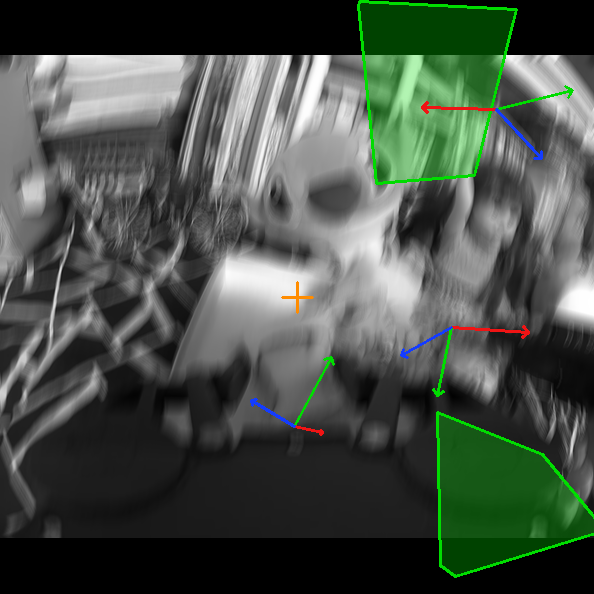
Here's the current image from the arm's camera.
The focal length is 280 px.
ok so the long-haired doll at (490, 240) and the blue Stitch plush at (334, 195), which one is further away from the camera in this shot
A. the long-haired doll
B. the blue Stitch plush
A
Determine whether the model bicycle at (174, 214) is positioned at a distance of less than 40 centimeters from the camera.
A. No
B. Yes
B
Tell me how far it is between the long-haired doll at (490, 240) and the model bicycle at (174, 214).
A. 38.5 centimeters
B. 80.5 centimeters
A
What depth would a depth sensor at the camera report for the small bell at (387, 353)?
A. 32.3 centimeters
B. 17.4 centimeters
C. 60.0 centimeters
B
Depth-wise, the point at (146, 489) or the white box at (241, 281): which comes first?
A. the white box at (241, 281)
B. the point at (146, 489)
B
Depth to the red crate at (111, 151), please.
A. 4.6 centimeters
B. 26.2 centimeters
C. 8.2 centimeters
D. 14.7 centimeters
B
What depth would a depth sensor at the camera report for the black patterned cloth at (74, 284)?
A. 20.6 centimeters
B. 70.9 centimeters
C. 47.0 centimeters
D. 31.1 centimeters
A
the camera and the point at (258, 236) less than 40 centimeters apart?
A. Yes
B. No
A
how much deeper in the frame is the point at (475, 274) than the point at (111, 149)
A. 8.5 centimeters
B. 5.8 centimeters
B
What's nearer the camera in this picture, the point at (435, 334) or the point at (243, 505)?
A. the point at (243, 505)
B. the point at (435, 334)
A
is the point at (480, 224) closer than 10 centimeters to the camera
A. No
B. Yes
A
